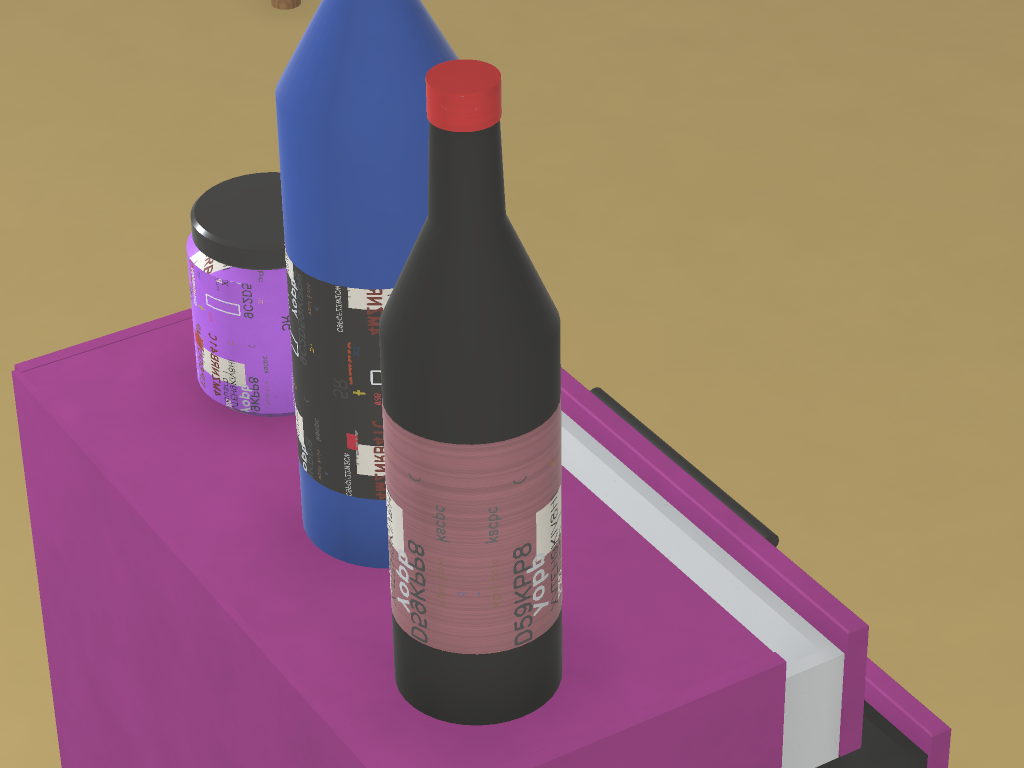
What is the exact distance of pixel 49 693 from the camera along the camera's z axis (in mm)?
1898

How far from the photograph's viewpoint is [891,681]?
1.484 meters

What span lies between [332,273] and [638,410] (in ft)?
2.830

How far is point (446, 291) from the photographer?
1201mm

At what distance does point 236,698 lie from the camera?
4.604 feet

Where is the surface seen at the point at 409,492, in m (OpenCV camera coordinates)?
(-0.043, 0.046, 1.251)

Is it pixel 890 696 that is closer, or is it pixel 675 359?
pixel 890 696

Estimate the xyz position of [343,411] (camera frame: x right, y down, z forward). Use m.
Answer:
(-0.078, 0.013, 1.360)

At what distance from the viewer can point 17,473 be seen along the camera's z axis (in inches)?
82.92

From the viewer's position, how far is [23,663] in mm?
1924

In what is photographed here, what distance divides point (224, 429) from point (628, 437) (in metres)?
0.206

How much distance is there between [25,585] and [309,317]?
712mm

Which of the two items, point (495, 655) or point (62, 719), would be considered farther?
point (62, 719)

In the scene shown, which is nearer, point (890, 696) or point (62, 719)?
point (890, 696)

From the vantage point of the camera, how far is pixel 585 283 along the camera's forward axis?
7.594 feet

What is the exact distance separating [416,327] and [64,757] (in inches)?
22.80

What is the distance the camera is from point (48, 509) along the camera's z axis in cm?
157.2

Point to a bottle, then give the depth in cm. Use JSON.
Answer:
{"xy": [472, 433], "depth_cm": 122.1}
